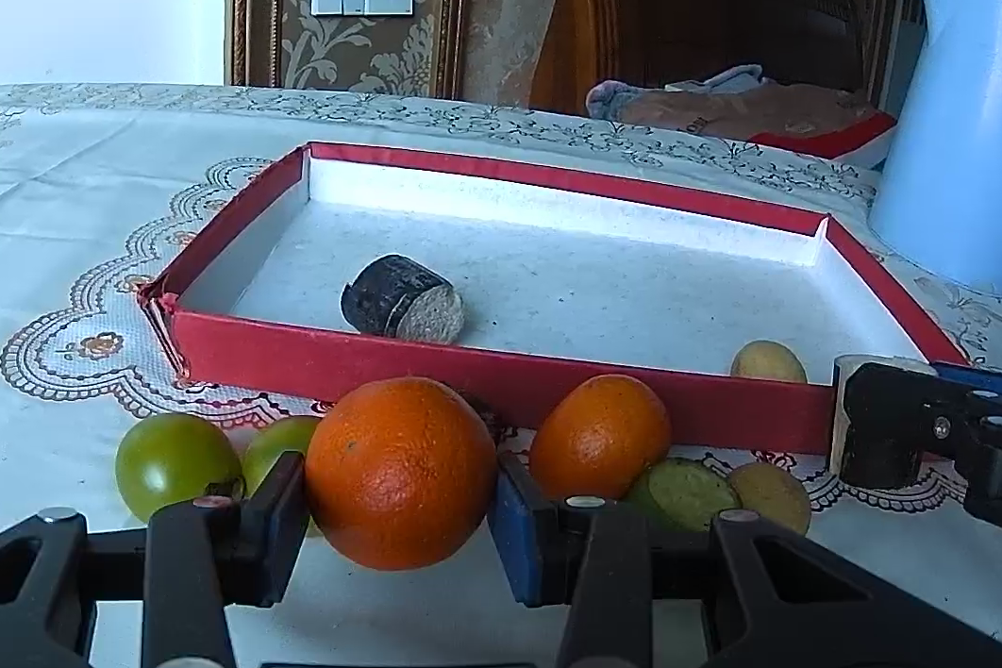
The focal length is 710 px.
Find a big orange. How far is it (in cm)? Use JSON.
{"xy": [400, 474], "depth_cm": 12.8}
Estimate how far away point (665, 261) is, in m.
0.36
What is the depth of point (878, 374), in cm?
15.4
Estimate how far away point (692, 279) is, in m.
0.34
